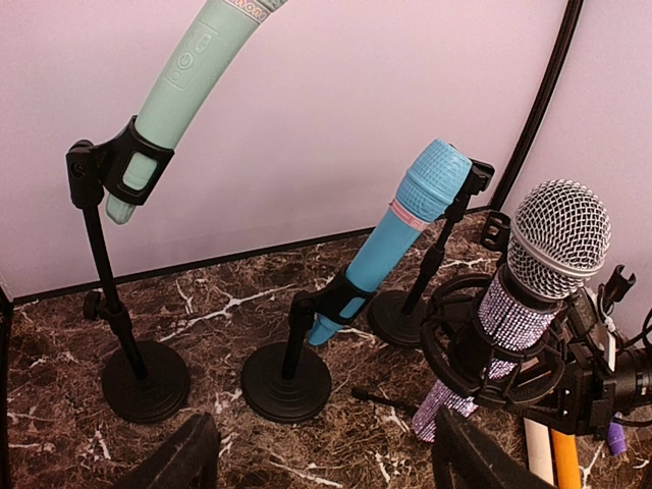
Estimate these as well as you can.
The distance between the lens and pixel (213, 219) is 54 centimeters.
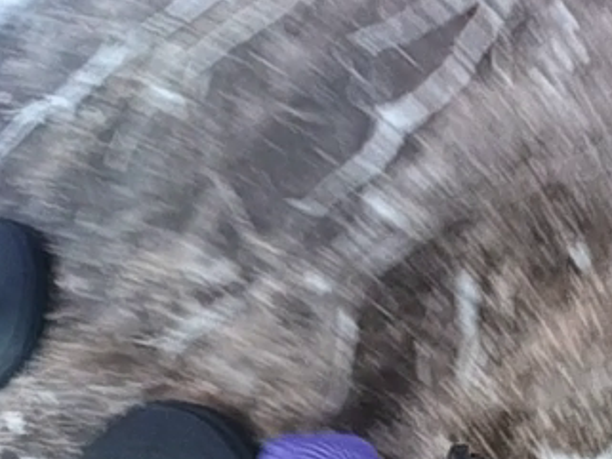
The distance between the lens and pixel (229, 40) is 35 centimeters.
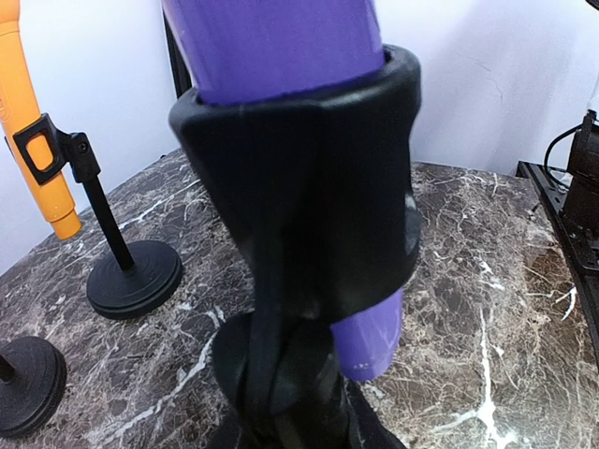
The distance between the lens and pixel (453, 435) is 16 centimeters.
